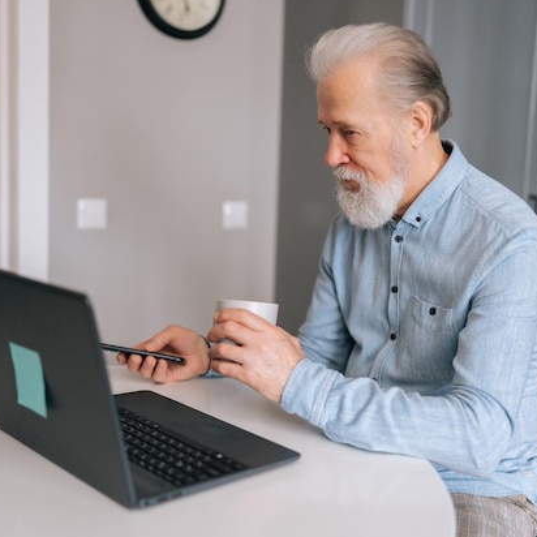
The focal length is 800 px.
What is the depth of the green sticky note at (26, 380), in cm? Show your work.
Edges: (9, 342), (44, 418)
Physical span: about 9.8 cm
Span in pixels = sqrt((44 - 9)^2 + (418 - 342)^2) = 84 px
Distance from the camera = focal length * physical span / span in pixels = 800 * 9.8 / 84 = 93.3 cm
